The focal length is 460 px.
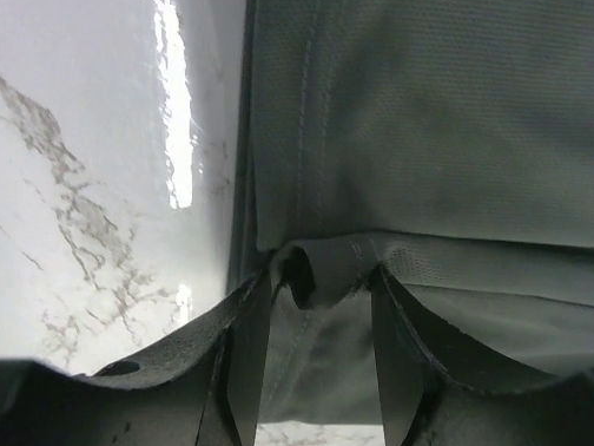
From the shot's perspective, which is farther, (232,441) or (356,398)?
(356,398)

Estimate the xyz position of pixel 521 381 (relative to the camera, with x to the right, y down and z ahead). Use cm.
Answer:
(3.2, 2.2, 6.3)

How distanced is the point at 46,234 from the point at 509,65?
0.466ft

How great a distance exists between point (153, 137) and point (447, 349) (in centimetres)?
9.4

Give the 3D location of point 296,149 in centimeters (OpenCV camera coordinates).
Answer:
(0.0, -2.0, 12.8)

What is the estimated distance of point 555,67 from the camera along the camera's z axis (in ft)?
0.380

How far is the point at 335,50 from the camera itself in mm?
114

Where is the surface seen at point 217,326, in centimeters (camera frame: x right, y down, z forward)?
(-1.7, 2.2, 9.9)

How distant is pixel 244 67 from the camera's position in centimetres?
12.0

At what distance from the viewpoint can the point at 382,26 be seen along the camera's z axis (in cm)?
11.1

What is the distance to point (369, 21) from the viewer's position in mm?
110

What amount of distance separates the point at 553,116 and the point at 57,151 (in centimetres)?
13.7

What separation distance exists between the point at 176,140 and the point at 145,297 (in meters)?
0.062

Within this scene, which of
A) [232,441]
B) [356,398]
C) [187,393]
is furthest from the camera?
[356,398]

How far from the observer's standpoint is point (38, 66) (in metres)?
0.117

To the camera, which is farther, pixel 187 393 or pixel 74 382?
pixel 187 393

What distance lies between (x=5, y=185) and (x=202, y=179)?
0.181ft

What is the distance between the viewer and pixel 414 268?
151 millimetres

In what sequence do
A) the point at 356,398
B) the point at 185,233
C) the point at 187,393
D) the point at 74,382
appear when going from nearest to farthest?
the point at 74,382, the point at 187,393, the point at 185,233, the point at 356,398

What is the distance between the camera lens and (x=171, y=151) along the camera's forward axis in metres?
0.132

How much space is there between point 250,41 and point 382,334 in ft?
0.272

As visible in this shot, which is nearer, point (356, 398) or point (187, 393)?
point (187, 393)

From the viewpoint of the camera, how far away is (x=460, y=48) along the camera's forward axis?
0.113 m
